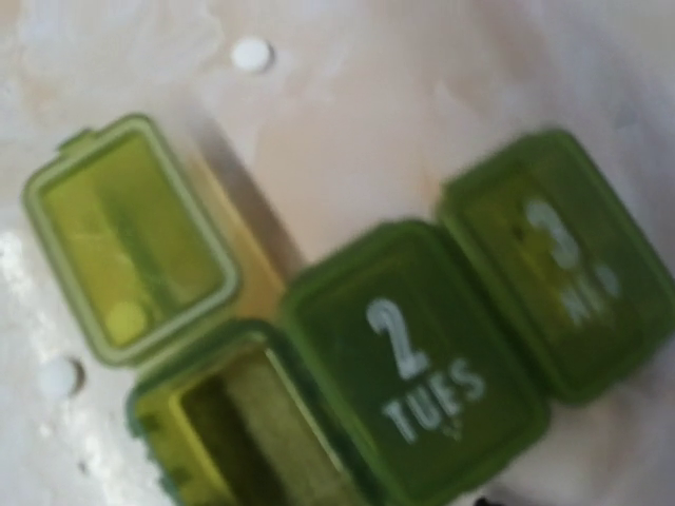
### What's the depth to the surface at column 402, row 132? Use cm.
11.1 cm.

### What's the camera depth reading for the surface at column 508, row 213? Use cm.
8.5 cm.

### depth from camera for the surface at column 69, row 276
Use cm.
9.0 cm.

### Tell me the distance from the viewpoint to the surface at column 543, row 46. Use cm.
11.5 cm.

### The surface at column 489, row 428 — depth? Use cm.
7.9 cm.

